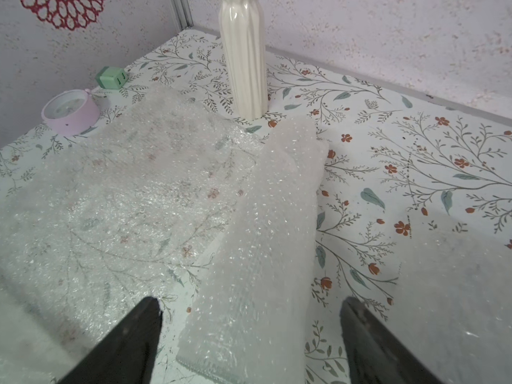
Does the vase have to shift right to be in line with the gripper, which stays put? Answer: yes
As the frame is displayed, does the bubble wrap located at (x=244, y=330) sit down or up from the vase? Answer: down
The vase is fixed. To meet it, should the bubble wrap located at (x=244, y=330) go farther from the camera or closer to the camera? Reply with one of those two words. Answer: farther
